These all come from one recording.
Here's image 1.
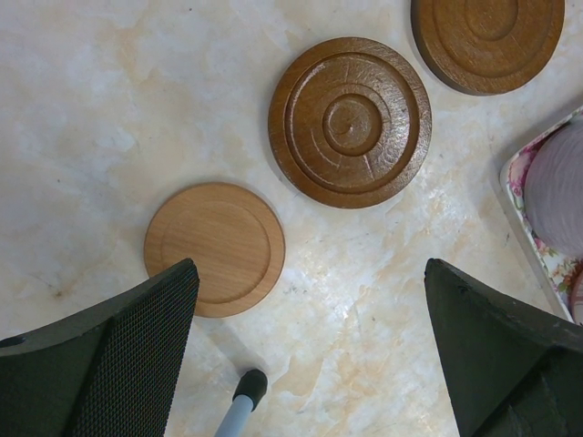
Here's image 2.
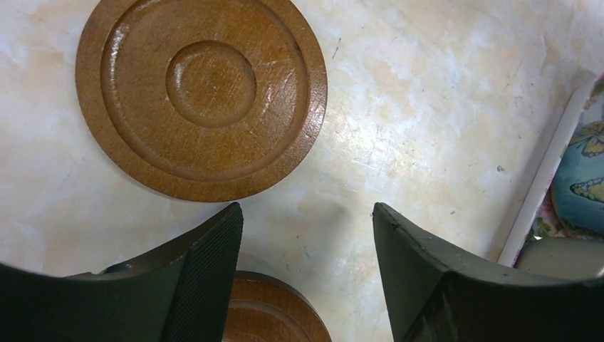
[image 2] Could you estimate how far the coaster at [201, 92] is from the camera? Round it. 6 inches
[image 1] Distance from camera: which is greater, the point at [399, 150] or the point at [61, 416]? The point at [399, 150]
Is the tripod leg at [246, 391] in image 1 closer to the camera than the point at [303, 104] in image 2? Nope
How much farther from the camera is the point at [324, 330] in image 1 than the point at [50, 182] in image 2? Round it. 6 inches
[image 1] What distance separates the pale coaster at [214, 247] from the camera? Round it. 10 inches
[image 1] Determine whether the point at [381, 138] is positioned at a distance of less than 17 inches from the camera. Yep
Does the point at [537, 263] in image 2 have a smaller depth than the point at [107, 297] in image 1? Yep
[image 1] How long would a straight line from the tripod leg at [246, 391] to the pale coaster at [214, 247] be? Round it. 4 inches
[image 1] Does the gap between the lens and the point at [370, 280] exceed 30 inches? Nope
